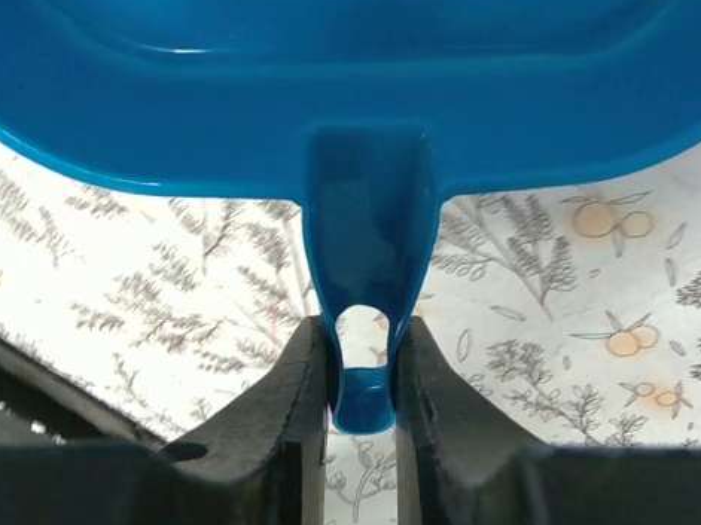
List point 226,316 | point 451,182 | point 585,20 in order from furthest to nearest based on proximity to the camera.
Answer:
point 226,316, point 585,20, point 451,182

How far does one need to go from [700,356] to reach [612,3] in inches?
4.57

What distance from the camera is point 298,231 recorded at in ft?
0.586

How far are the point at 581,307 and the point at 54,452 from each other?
17.1 centimetres

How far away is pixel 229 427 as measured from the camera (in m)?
0.084

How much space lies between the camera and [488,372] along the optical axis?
205 millimetres

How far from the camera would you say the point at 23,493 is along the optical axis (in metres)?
0.034

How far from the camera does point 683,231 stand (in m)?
0.165

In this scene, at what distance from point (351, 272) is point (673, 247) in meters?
0.102

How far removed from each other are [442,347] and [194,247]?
81mm

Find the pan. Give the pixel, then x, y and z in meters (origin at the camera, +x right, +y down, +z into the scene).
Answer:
[356, 21], at (0.001, -0.051, 0.135)

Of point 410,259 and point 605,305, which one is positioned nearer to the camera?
point 410,259

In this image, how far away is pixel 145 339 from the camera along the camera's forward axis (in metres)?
0.213

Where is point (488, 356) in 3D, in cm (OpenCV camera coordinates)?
(4.3, 2.9, 20.0)

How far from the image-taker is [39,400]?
0.250m

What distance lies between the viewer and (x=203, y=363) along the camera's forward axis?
217mm

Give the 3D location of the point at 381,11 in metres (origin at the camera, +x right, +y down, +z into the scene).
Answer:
(0.007, -0.053, 0.133)

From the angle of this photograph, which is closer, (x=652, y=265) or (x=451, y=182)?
(x=451, y=182)
